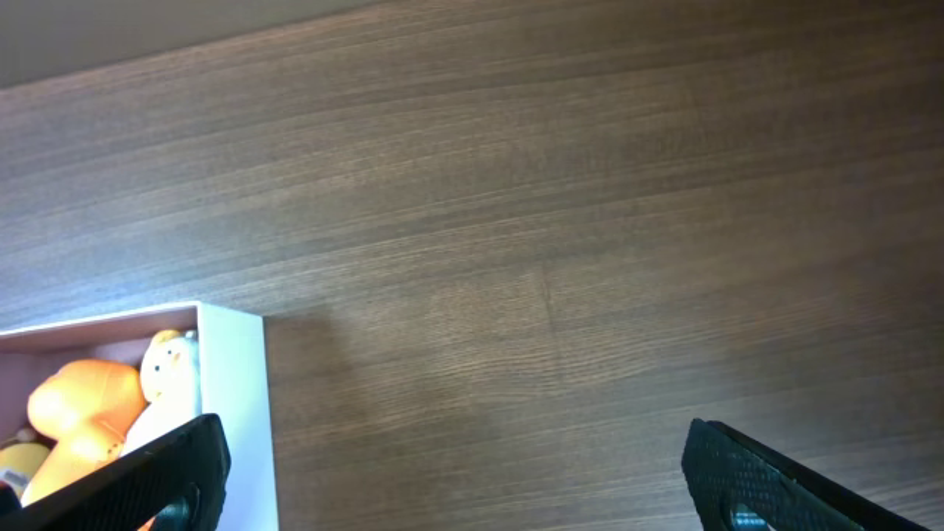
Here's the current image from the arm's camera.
end effector tip to the plush duck seen at (171, 356) distance (cm) = 34
end effector lateral offset to the orange toy seen at (86, 403) (cm; positive means right) = -26
the orange toy seen at (86, 403) forward separation from fingertips along the gripper's axis (cm) = 18
